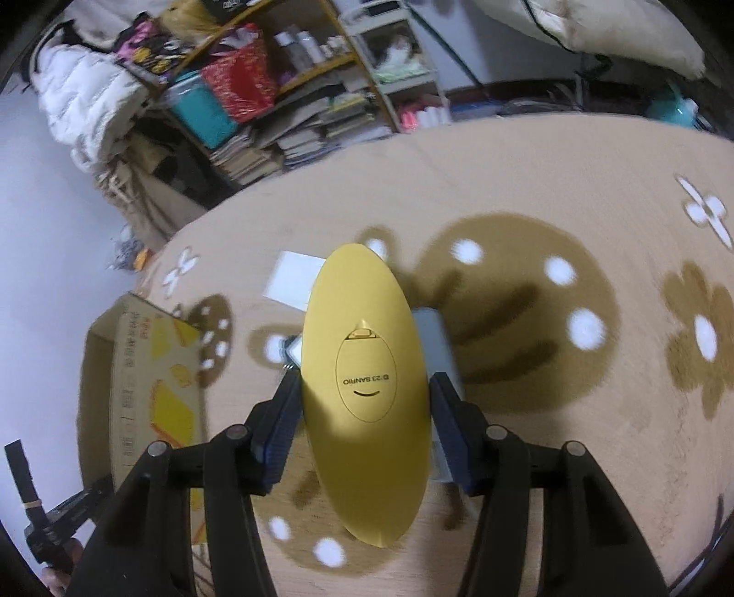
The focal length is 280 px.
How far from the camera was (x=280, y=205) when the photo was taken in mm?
333

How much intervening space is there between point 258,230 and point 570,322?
13.25 inches

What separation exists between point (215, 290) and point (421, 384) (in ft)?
0.950

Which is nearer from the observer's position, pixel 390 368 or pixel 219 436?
pixel 219 436

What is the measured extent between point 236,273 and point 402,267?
20.0 cm

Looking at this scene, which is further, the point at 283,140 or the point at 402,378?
the point at 283,140

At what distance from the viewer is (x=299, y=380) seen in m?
0.113

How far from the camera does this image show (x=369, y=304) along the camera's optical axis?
0.391 ft

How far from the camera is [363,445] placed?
101mm

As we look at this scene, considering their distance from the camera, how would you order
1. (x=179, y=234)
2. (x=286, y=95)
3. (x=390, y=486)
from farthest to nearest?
(x=286, y=95)
(x=179, y=234)
(x=390, y=486)

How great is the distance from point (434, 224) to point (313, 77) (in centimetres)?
85.8

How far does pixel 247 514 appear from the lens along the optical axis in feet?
0.156

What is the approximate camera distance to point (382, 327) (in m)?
0.116

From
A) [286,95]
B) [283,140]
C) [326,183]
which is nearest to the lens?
[326,183]

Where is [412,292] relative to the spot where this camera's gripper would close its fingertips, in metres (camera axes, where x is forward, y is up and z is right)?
(0.078, 0.046, 0.033)

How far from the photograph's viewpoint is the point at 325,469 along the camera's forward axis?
10.2 cm

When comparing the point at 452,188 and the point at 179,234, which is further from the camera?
the point at 179,234

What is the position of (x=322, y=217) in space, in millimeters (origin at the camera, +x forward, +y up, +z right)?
(285, 92, -45)

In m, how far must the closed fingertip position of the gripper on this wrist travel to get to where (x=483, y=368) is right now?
0.081

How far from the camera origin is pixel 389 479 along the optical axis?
0.100 m

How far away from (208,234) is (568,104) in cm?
111.2

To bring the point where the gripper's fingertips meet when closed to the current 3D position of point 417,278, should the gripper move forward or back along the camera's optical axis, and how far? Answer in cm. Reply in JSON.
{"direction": "forward", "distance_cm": 8.1}

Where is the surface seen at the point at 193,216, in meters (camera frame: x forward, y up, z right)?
(1.001, 0.374, -0.730)

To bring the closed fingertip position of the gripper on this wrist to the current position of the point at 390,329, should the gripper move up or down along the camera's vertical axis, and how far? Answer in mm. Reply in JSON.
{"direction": "up", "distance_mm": 26}

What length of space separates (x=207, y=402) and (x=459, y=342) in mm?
248

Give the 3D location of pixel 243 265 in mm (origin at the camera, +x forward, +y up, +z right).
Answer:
(307, 46, -142)

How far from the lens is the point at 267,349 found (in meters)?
0.242
